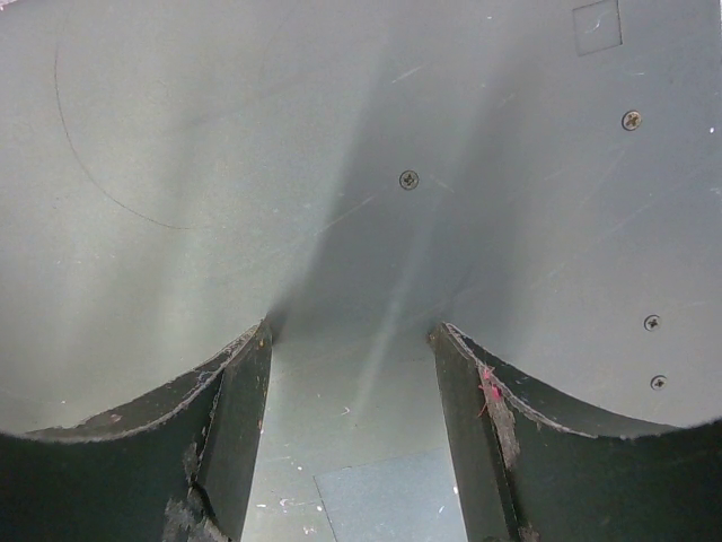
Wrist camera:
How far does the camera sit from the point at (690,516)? 4.1 cm
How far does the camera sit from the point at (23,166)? 13.7 cm
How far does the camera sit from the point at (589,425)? 6.6 cm
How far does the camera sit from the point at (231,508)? 10.1 cm
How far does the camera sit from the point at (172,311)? 15.0 cm
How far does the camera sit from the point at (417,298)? 14.9 cm
